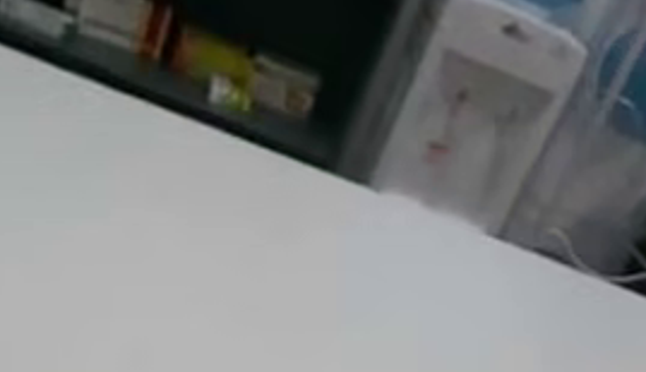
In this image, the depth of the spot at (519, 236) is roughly 197.9 cm.
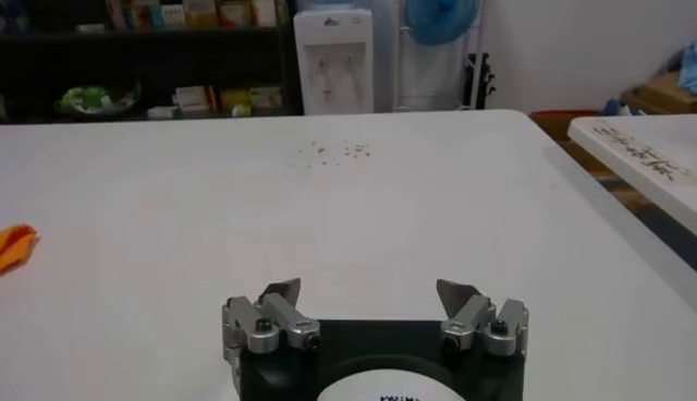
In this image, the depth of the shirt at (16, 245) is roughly 35.1 cm.
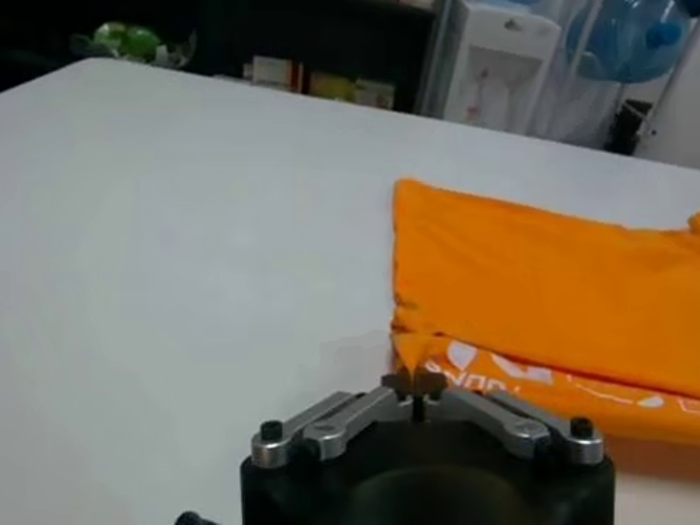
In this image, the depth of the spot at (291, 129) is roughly 56.6 cm.
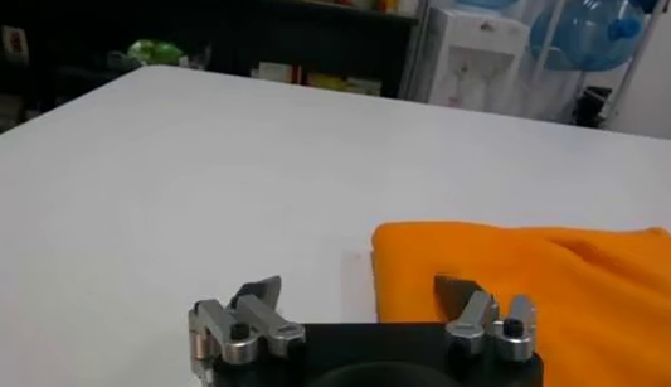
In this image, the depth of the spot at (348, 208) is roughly 34.6 cm.
